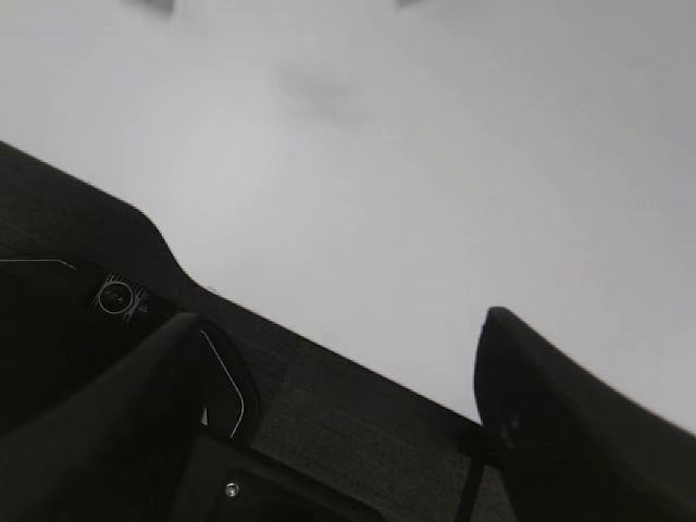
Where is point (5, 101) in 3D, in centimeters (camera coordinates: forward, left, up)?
(31.2, 20.0, 8.1)

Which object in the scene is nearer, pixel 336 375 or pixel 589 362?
pixel 589 362

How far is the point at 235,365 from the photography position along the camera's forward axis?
3.684 feet

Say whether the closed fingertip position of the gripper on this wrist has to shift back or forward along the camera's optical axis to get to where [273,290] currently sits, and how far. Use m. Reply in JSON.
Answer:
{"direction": "forward", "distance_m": 0.185}

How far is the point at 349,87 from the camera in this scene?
0.329 meters

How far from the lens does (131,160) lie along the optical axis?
312mm

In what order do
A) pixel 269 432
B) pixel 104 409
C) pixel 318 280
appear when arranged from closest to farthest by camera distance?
pixel 104 409 → pixel 318 280 → pixel 269 432

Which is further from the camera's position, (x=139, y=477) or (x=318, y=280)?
(x=318, y=280)

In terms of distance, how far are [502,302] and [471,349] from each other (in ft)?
0.110

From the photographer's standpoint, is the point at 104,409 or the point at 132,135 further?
the point at 132,135

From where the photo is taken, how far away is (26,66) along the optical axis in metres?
0.316

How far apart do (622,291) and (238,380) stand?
92.4 cm

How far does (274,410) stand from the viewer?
3.699 feet

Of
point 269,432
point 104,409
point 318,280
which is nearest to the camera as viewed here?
point 104,409

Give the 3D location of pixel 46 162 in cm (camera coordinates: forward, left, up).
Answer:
(31.5, 17.8, 4.6)

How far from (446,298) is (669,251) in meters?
0.142

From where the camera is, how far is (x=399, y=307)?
310mm

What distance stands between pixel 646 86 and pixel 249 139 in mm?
254

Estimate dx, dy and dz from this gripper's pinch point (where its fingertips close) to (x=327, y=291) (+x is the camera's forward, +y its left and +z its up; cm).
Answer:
(18.7, 1.2, -0.4)

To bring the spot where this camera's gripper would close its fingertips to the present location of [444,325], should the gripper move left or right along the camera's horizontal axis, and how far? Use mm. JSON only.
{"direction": "right", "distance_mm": 56}

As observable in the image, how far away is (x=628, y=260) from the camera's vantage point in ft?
1.068

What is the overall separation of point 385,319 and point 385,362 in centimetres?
2.4

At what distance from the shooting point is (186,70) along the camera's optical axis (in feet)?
1.060

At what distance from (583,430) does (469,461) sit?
1177 millimetres

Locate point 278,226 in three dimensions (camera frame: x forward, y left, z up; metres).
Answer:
(0.312, 0.042, 0.008)

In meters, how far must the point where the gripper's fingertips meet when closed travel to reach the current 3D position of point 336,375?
1.055

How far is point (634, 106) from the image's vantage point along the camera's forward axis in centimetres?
34.2
